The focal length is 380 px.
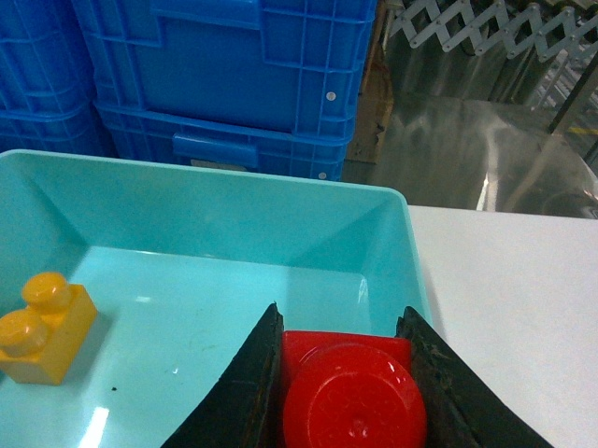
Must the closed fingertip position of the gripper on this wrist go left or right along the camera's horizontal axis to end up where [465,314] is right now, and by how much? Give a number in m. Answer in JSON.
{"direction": "right", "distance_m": 0.141}

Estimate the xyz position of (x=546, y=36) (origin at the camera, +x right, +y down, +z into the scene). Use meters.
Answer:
(0.793, -0.643, 1.216)

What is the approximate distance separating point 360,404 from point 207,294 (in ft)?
0.93

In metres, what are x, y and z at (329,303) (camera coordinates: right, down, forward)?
(0.023, 0.064, 0.334)

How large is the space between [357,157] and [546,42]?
2.646ft

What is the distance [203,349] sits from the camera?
29.5 centimetres

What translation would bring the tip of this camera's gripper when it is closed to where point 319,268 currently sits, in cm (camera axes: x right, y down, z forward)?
(0.5, 1.2, 25.9)

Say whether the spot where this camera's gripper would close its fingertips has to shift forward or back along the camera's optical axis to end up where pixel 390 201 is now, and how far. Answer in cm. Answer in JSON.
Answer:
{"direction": "forward", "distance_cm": 19.9}

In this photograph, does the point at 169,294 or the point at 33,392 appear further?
the point at 169,294

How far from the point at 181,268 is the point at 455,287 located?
265 millimetres

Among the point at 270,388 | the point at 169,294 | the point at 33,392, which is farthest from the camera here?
the point at 169,294

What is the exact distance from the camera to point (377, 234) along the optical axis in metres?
0.32

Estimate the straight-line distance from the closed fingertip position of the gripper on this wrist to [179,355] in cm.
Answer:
22.7

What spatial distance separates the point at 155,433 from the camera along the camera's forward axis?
250mm

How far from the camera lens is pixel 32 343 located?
0.778 feet

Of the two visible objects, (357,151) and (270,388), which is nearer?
(270,388)

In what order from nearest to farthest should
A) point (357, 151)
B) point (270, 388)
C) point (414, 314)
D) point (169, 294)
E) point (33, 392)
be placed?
point (270, 388)
point (414, 314)
point (33, 392)
point (169, 294)
point (357, 151)

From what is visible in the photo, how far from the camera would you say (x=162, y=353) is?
28.9 cm

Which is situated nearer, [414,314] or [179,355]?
[414,314]

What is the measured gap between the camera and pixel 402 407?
6.8 cm

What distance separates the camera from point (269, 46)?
37.3 centimetres

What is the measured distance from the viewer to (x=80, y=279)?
33.3cm

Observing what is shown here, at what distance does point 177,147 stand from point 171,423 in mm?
317

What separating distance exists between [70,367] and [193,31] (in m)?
0.32

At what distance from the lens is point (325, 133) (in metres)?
0.44

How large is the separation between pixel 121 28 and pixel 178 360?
333 millimetres

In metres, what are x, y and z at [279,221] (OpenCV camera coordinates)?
(-0.021, -0.009, 0.325)
